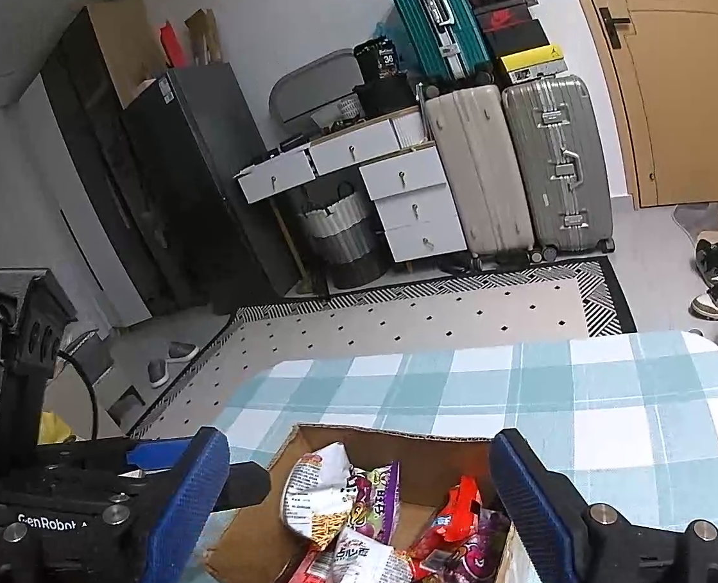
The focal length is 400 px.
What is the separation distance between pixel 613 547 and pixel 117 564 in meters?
0.108

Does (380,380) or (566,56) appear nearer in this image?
(380,380)

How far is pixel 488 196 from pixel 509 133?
31.2cm

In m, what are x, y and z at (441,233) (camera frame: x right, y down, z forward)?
(0.398, -0.285, 1.882)

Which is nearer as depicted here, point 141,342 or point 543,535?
point 543,535

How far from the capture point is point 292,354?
5.813 feet

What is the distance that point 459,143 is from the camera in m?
1.606

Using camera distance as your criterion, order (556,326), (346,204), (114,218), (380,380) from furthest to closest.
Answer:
(114,218), (346,204), (556,326), (380,380)

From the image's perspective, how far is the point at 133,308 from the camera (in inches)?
121.66

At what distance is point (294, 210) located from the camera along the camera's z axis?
2232mm

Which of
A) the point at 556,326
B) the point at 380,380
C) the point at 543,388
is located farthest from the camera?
the point at 556,326

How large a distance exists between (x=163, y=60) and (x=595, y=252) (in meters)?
2.938

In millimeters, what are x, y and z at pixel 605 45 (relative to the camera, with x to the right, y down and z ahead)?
(1275, -1344, 1469)

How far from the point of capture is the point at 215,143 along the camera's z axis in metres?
2.066

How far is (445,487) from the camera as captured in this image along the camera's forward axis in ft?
0.987

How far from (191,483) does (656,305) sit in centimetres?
154.5

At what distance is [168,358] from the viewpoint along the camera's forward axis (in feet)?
7.522

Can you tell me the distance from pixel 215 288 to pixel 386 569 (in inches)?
100.59

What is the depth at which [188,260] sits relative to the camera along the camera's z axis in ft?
8.351

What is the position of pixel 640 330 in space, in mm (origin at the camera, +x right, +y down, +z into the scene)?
(948, 106, 1080)

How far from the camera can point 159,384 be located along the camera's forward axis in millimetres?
2013

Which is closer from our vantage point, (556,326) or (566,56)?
(556,326)

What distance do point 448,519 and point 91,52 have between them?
3218 mm
